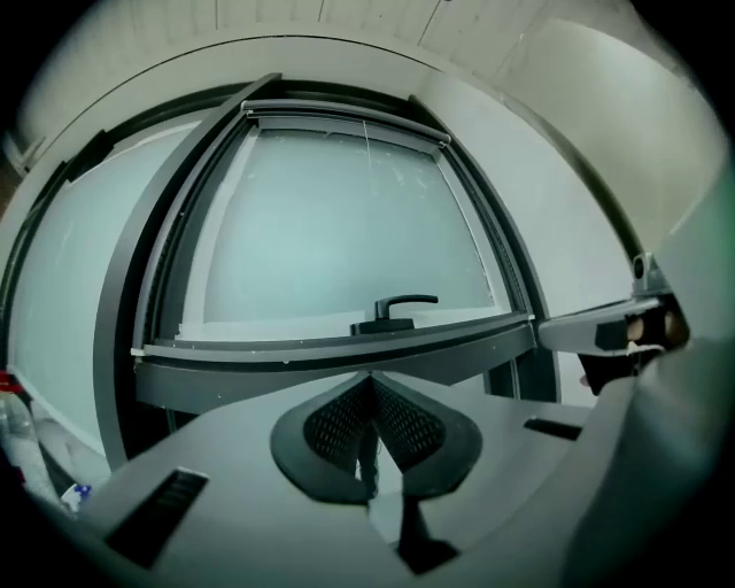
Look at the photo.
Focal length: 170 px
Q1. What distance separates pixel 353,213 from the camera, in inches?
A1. 16.3 inches

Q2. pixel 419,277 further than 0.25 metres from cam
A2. yes

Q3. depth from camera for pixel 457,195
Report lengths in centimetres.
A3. 55.6 centimetres

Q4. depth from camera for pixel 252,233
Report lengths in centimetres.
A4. 32.7 centimetres

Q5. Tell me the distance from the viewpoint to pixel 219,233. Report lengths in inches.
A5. 12.0 inches

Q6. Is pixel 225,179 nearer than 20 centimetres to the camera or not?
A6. no

